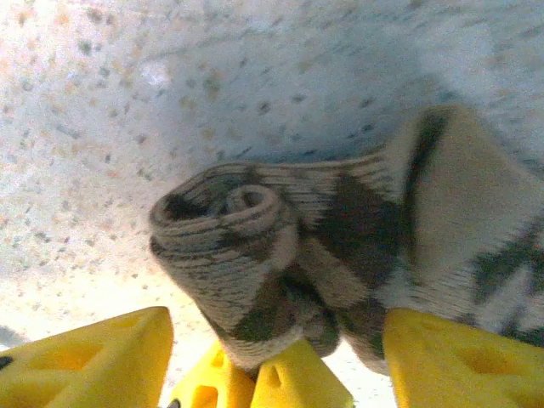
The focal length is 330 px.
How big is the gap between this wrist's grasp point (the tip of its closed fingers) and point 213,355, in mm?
37

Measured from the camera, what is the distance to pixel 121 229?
0.119m

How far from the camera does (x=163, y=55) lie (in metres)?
0.079

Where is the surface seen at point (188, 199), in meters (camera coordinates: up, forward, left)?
(0.001, 0.089, 0.022)

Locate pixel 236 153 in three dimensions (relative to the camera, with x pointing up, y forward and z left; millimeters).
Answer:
(14, 95, 10)

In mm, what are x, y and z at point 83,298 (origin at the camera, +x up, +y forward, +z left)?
(-44, 151, 87)

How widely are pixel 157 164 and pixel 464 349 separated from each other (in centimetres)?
9.1

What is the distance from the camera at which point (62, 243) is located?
0.127 metres

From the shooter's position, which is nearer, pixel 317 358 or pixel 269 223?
pixel 269 223

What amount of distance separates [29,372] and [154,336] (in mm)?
27

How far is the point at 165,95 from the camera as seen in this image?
0.280 feet

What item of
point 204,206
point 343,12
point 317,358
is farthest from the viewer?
point 317,358

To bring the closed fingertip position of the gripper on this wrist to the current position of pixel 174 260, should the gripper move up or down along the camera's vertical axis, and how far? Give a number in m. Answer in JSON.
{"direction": "up", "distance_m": 0.021}

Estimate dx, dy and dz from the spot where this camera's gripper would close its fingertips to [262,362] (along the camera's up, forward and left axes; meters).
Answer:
(-0.016, 0.011, 0.004)

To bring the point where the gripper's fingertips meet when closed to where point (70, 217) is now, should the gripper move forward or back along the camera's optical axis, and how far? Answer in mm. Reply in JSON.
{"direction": "forward", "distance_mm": 24}

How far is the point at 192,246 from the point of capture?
7.4cm

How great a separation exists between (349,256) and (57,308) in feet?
0.481

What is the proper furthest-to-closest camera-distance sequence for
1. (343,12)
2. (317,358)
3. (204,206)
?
1. (317,358)
2. (204,206)
3. (343,12)

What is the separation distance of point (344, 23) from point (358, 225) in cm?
4.7

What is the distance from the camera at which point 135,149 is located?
97mm

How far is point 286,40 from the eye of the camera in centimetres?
7.5

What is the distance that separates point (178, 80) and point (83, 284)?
10.8 cm

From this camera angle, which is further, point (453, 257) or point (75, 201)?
point (75, 201)

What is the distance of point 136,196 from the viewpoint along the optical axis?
4.27 inches

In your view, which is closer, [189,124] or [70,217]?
[189,124]

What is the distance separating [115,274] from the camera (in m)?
0.138
